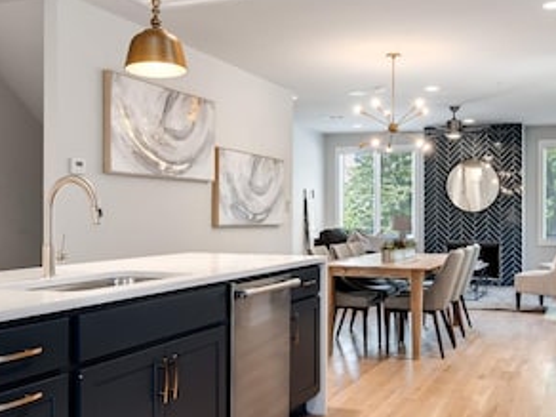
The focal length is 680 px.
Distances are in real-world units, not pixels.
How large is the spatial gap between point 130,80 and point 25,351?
3384 millimetres

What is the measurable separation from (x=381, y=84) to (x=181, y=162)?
9.11ft

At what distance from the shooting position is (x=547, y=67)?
6.31 metres

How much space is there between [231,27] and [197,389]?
3.25 m

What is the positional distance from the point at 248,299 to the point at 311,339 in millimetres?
788

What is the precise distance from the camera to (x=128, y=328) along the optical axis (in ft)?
7.42

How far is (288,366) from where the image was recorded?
334 centimetres

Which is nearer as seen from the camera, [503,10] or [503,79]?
[503,10]

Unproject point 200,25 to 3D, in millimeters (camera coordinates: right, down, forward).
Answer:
(-562, -1358, 5094)

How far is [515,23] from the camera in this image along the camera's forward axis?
4.87m

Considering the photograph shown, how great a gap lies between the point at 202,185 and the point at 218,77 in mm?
1027

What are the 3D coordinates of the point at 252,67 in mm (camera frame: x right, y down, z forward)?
(-234, -1348, 6514)

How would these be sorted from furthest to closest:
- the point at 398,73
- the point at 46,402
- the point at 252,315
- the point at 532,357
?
the point at 398,73, the point at 532,357, the point at 252,315, the point at 46,402

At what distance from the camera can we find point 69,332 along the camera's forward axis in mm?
2027

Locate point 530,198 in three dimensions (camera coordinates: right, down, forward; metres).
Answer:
(4.07, -0.15, 10.59)

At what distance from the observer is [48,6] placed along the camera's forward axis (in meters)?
4.48

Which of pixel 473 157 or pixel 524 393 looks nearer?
pixel 524 393

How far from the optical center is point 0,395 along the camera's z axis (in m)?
1.78

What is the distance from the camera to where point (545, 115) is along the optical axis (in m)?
9.42

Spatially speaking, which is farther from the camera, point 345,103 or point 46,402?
point 345,103

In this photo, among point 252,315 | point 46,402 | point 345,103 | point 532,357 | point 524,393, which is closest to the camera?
point 46,402

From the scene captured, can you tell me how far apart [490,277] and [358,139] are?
3378 mm

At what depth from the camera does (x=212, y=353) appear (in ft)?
8.90
